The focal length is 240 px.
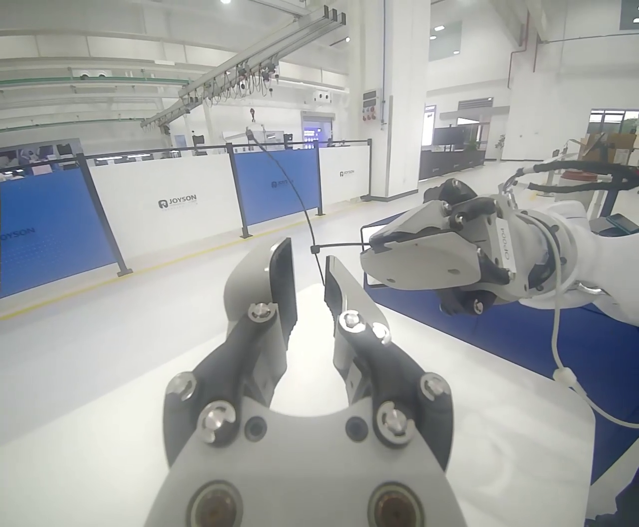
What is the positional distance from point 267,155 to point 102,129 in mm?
4053

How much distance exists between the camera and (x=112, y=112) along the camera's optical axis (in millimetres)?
4560

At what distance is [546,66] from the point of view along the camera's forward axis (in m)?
4.31

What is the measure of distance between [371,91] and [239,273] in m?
4.87

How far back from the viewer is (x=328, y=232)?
3199 mm

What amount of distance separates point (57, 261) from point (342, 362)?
3.10 metres

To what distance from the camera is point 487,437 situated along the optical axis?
0.30 meters

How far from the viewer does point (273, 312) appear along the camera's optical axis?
0.289 feet

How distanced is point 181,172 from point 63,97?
159.06 inches

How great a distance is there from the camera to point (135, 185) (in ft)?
7.76

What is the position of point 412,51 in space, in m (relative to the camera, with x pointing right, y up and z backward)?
(1.632, 3.371, -3.596)

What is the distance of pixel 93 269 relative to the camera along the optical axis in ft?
7.53

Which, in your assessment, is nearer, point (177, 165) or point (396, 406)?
point (396, 406)

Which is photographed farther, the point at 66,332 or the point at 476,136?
the point at 476,136

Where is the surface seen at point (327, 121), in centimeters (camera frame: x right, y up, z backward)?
(40.6, 326.9, -543.9)

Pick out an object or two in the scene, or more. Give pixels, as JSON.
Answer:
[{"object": "zip tie", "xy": [294, 191]}]

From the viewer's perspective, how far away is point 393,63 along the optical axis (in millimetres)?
3511

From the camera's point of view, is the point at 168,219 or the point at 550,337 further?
the point at 168,219
